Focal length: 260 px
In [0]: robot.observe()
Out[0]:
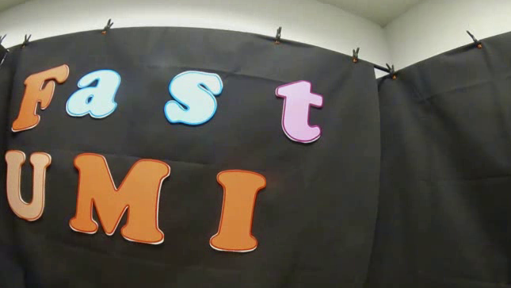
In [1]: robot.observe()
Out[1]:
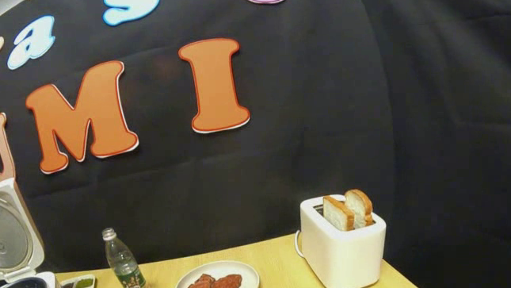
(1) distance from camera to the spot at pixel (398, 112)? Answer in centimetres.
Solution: 74.4
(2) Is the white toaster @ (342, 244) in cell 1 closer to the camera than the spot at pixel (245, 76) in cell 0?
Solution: yes
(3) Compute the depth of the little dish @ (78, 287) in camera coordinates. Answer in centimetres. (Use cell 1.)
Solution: 50.4
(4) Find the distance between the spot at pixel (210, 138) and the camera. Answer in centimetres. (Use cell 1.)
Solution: 70.5
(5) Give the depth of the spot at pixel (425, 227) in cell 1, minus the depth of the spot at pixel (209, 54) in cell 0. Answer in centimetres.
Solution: -27.5
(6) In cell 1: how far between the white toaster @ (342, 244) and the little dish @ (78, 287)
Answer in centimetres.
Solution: 74.7
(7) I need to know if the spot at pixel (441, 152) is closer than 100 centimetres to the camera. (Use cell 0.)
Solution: yes
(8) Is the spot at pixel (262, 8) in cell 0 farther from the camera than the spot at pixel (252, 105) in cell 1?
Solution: yes
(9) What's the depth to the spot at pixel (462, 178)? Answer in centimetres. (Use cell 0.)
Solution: 63.4
